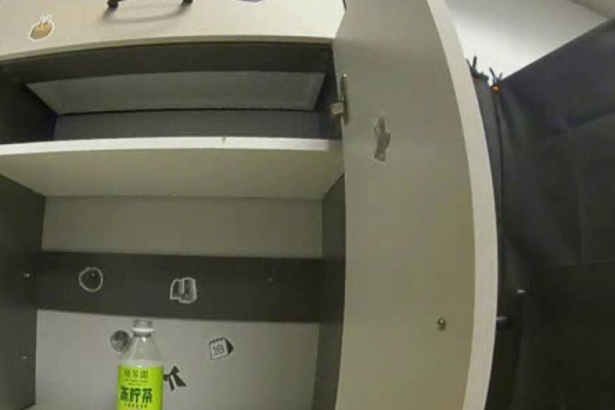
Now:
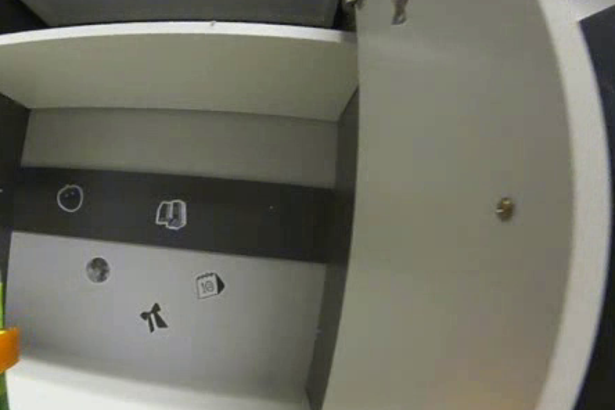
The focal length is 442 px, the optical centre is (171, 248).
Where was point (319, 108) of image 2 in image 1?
[306, 190]
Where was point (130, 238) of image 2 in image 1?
[148, 313]
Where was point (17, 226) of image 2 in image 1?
[42, 306]
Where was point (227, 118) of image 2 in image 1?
[226, 202]
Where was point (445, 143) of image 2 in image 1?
[411, 270]
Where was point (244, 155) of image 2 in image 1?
[243, 235]
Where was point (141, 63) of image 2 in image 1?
[159, 166]
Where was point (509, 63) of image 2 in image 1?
[453, 237]
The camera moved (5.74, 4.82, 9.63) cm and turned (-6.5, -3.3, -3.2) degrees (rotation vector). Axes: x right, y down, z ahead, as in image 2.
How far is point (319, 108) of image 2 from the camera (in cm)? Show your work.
Same point in image 1: (306, 190)
Lens distortion: too large to triangulate
Estimated depth: about 52.0 cm
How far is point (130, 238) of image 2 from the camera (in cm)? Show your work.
Same point in image 1: (148, 313)
Lens distortion: too large to triangulate
Estimated depth: about 59.8 cm
